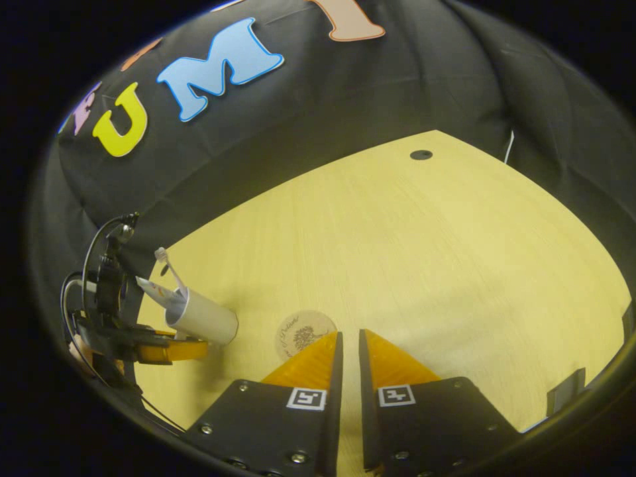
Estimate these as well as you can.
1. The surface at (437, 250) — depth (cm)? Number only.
25.9
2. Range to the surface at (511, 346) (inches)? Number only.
4.9
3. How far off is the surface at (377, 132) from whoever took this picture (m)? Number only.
0.519
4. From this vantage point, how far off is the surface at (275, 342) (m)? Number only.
0.267
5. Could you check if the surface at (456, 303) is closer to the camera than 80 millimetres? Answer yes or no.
No.
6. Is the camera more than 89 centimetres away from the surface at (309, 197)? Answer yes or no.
No.
